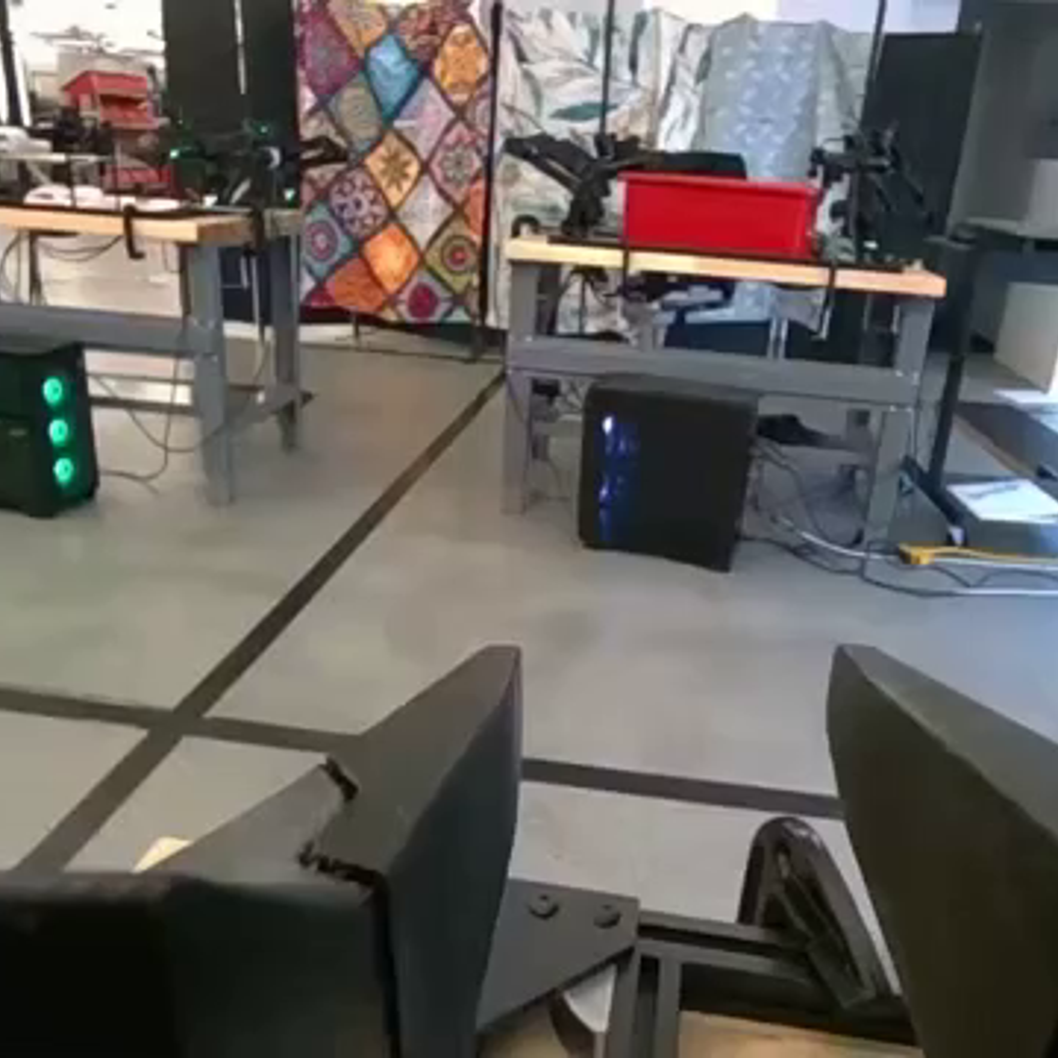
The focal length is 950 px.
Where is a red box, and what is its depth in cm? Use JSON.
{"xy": [709, 216], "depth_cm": 263.8}
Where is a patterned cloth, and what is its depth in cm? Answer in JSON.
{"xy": [389, 60], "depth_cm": 467.2}
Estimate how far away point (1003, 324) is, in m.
5.57
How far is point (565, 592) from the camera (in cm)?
252.5
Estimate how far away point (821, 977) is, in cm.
30.3
